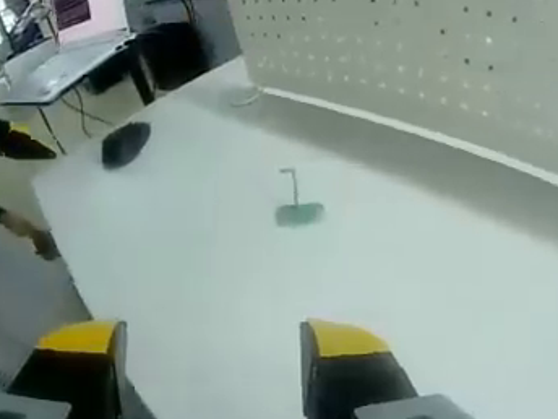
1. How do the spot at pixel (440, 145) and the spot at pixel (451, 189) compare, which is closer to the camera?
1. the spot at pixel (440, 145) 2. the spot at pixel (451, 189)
2
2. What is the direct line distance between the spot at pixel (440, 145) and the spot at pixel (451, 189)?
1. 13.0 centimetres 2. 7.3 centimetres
2
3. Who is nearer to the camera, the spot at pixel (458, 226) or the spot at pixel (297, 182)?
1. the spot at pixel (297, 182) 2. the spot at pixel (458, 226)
2
